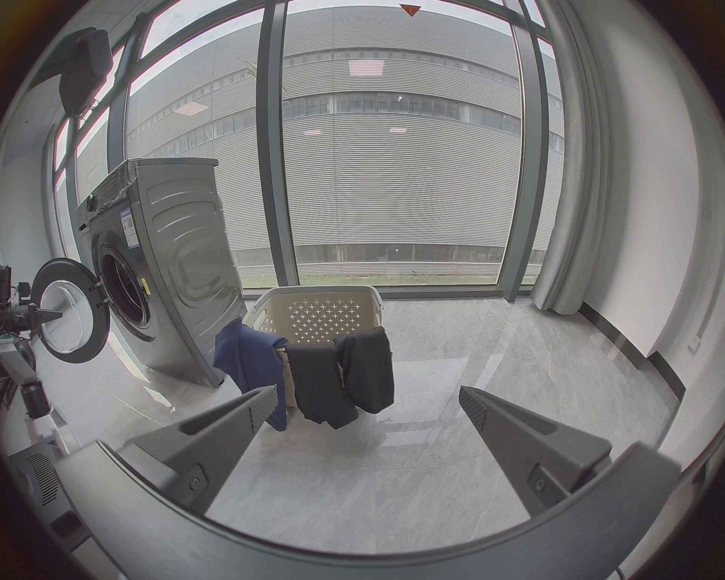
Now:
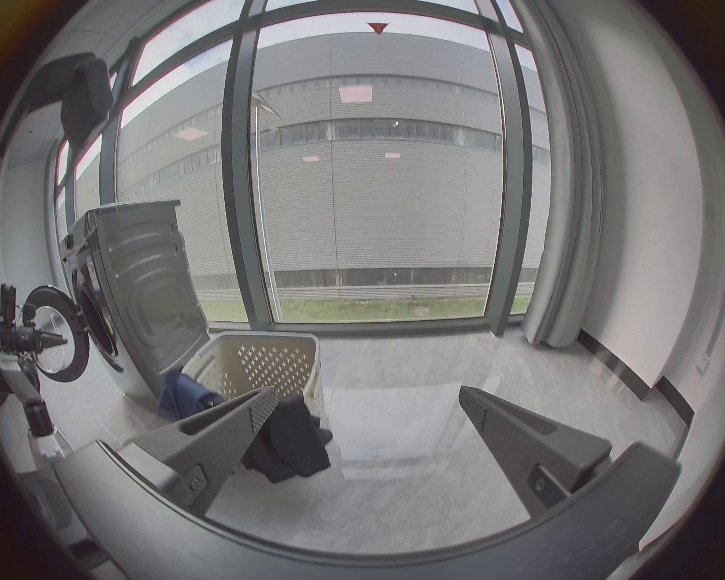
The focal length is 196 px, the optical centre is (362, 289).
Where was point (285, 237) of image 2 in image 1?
[316, 203]
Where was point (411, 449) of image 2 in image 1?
[450, 392]
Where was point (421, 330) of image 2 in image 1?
[442, 294]
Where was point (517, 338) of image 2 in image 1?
[527, 305]
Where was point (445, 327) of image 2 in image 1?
[463, 292]
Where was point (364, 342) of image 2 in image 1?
[390, 304]
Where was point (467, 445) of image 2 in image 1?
[496, 388]
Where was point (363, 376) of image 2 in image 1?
[396, 332]
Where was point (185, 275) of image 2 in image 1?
[223, 235]
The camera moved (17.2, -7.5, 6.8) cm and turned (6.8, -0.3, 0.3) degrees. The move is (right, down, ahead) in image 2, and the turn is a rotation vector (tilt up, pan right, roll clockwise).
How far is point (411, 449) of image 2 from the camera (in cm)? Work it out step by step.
Match in image 1: (450, 392)
Lens distortion: too large to triangulate
Depth by eye ≈ 52.9 cm
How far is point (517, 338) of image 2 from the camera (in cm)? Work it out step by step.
Match in image 1: (527, 305)
Lens distortion: too large to triangulate
Depth by eye ≈ 103.6 cm
